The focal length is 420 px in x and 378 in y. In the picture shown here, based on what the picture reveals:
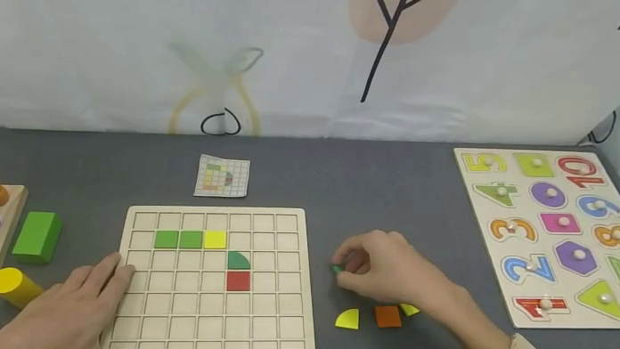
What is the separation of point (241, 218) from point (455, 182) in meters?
0.308

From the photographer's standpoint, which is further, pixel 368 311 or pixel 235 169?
pixel 235 169

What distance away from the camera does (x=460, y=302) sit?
1.170 ft

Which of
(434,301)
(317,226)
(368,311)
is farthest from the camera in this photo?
(317,226)

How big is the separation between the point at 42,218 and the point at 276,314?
0.970ft

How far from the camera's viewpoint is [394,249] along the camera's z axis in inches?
15.81

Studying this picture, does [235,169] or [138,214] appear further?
[235,169]

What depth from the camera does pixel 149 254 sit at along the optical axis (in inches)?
18.50

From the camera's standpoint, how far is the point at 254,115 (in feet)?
1.974

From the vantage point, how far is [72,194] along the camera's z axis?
51.5cm

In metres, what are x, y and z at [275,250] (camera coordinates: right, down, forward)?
(-0.042, 0.103, 0.494)

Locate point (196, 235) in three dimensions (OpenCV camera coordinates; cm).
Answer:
(-13.8, 8.2, 49.3)

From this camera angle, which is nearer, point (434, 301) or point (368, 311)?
point (434, 301)

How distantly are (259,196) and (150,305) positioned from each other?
8.04 inches

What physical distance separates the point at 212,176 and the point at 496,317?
1.305 ft

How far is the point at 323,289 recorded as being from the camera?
0.470 metres

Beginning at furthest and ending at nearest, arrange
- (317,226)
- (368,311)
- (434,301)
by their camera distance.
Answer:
(317,226)
(368,311)
(434,301)

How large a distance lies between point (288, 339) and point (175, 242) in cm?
18.4

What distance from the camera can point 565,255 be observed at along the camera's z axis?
0.546 meters

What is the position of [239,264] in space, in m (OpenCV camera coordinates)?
(-0.082, 0.117, 0.474)

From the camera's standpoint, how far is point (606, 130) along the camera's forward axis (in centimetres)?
71.2

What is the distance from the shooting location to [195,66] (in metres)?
0.525

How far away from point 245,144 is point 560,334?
47.3cm
